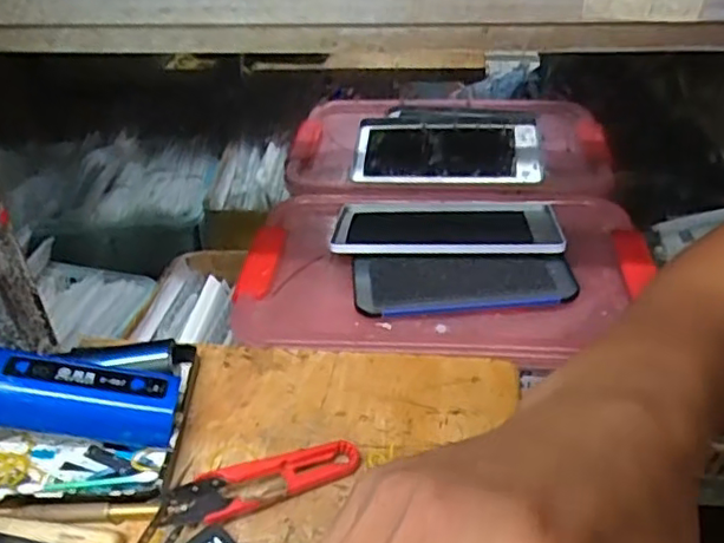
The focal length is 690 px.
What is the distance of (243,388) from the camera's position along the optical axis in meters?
0.414

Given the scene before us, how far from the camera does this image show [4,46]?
336mm

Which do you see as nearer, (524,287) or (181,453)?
(181,453)

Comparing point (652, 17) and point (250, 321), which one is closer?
point (652, 17)

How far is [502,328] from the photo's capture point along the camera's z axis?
50.1cm

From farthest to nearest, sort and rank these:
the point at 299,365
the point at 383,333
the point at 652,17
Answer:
the point at 383,333 → the point at 299,365 → the point at 652,17

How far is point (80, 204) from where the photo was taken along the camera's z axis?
0.726 m

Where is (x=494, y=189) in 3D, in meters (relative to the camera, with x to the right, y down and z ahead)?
(0.120, -0.074, 0.627)

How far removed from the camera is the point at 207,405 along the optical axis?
1.333 ft

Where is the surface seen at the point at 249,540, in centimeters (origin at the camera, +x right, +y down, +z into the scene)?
(-5.4, 13.0, 33.6)

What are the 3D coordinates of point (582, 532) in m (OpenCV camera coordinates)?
(0.050, 0.060, 0.159)

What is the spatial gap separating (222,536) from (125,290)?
0.361 metres

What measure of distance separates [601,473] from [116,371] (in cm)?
26.9

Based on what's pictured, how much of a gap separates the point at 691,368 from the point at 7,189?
2.327 feet

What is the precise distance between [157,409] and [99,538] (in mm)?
66

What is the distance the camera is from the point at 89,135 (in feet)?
2.769

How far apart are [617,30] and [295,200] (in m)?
0.371

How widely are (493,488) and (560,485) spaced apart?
0.058 ft

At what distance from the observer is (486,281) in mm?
520

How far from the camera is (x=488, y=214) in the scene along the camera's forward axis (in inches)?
23.58

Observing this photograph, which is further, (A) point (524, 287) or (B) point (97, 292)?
(B) point (97, 292)

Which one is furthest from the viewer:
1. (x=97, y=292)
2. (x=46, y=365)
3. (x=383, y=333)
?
(x=97, y=292)

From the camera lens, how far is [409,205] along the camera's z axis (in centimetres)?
61.8
